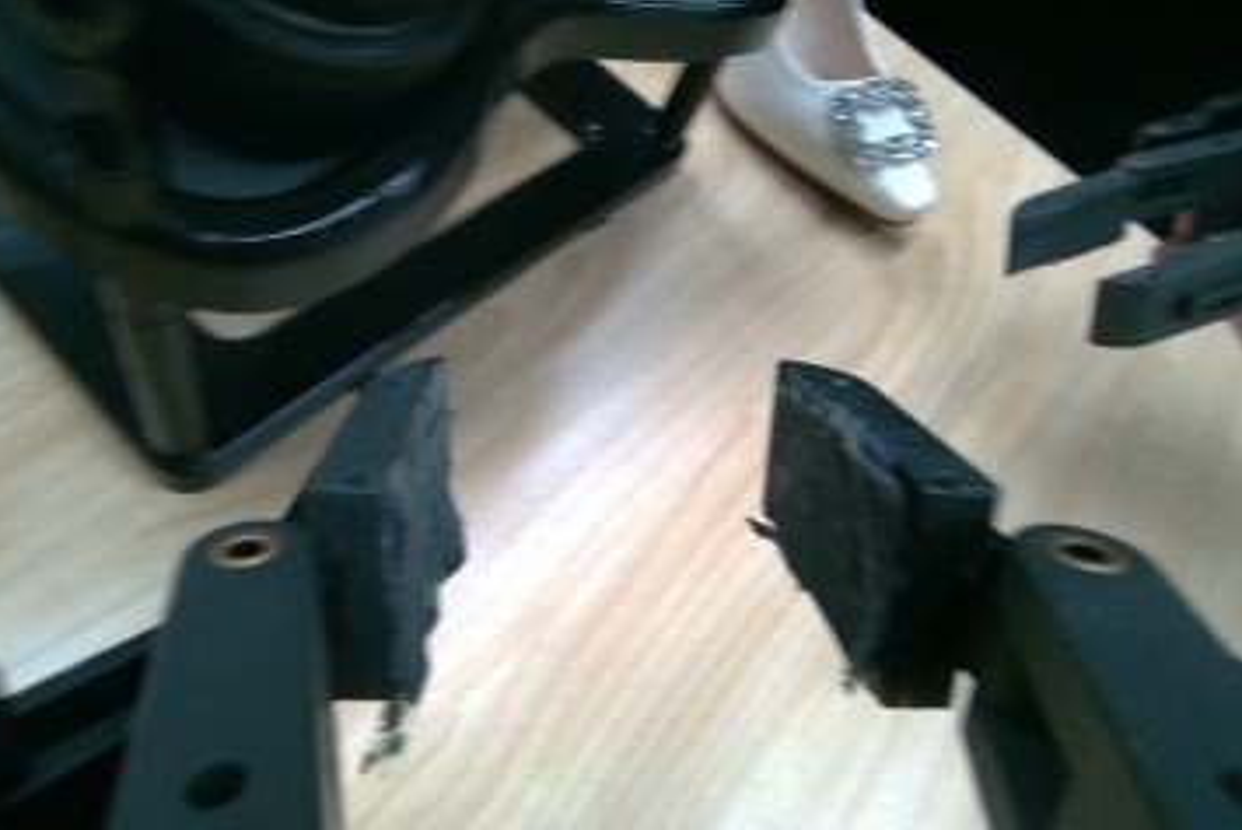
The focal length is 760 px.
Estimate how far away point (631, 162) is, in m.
0.331
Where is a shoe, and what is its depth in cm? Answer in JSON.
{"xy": [809, 92], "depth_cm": 34.7}
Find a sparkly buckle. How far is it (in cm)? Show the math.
Location: (886, 92)
Edges: (872, 81), (892, 163)
Size in pixels = sqrt((892 - 872)^2 + (163 - 81)^2) = 84 px
Real size: about 4.1 cm
Depth = focal length * real size / size in pixels = 760 * 4.1 / 84 = 37.1 cm
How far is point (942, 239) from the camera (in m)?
0.390
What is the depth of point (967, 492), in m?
0.070
